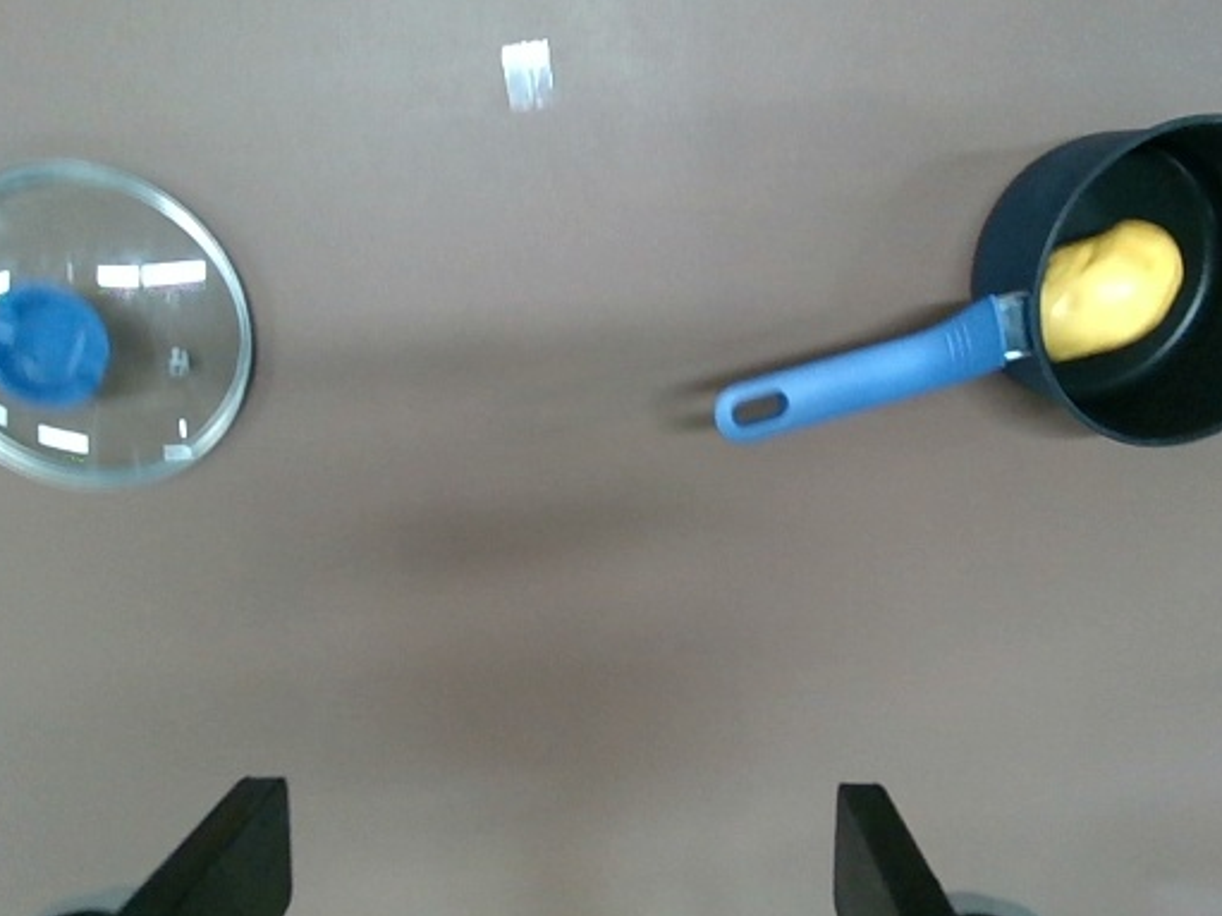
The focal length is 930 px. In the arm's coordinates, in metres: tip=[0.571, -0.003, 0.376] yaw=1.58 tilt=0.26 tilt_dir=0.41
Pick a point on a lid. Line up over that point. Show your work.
Lid: at (142, 379)
Going straight down, the gripper lands at: (536, 346)
Gap right in the image ~ -0.216 m
Gap up in the image ~ -0.007 m
Image right, in the arm's axes = (cos(yaw), sin(yaw)) = (cos(1.58), sin(1.58)) = (-0.009, 1.000)
Image up, in the arm's axes = (-sin(yaw), cos(yaw)) = (-1.000, -0.009)
Move = gap right * image right + gap up * image up = -0.216 * (-0.009, 1.000) + (-0.007) * (-1.000, -0.009) = (0.009, -0.216) m
New position = tip + move = (0.571, -0.003) + (0.009, -0.216) = (0.580, -0.219) m
Length of the move = sqrt(0.009**2 + (-0.216)**2) = 0.216 m
Lined up before the move (within 0.02 m)? 0.216 >= 0.02, so no
